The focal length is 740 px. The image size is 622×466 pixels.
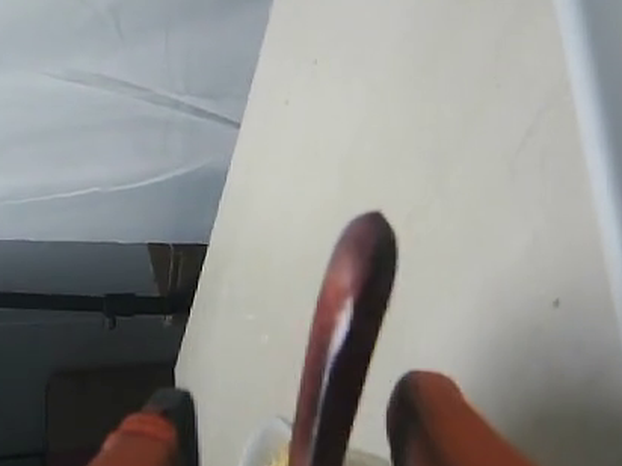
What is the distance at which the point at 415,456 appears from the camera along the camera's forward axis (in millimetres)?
107

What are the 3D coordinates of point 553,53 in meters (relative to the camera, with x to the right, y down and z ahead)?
(0.053, -0.039, 0.165)

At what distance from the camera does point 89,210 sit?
2.401ft

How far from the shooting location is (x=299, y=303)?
35.2 centimetres

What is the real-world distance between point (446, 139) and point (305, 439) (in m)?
0.119

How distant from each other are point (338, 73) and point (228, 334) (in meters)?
0.272

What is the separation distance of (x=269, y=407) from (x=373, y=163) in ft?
0.635

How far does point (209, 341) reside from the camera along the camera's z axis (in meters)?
0.602

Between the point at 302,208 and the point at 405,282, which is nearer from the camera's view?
the point at 405,282

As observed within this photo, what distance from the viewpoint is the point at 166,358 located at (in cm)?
171.0

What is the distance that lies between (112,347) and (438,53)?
4.987 ft

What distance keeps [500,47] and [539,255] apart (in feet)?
0.176

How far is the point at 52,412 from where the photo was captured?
1632 millimetres

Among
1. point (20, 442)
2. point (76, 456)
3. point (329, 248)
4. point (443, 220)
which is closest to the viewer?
point (443, 220)

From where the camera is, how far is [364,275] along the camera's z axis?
0.335 ft

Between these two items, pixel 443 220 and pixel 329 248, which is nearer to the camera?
pixel 443 220

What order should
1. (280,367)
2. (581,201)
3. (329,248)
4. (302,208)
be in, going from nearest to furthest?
1. (581,201)
2. (329,248)
3. (302,208)
4. (280,367)

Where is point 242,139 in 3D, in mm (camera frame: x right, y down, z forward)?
(-45, -61, 481)

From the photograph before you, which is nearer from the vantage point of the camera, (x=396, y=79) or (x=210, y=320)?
(x=396, y=79)

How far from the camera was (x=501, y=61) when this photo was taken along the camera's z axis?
185 mm

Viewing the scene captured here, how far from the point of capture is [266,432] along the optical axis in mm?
197

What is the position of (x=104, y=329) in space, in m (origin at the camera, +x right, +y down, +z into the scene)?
(-0.435, 0.204, 1.559)

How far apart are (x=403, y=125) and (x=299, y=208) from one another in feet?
0.398
